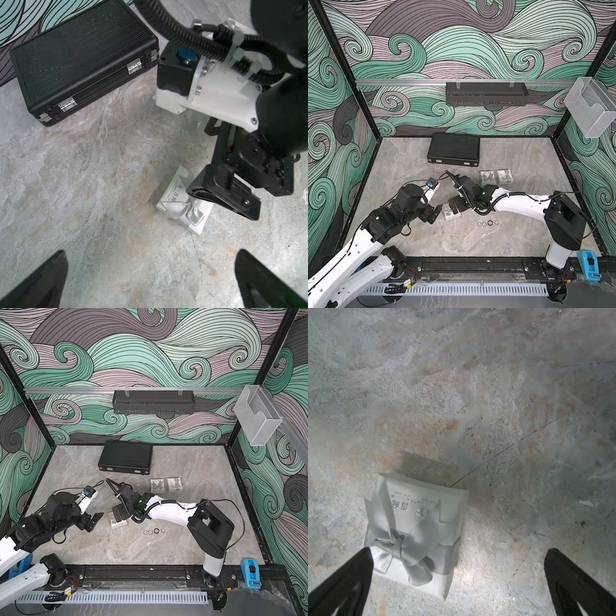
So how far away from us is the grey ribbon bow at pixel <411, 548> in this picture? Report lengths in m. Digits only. 0.126
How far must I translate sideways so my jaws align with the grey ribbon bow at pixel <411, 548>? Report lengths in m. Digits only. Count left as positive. +0.034
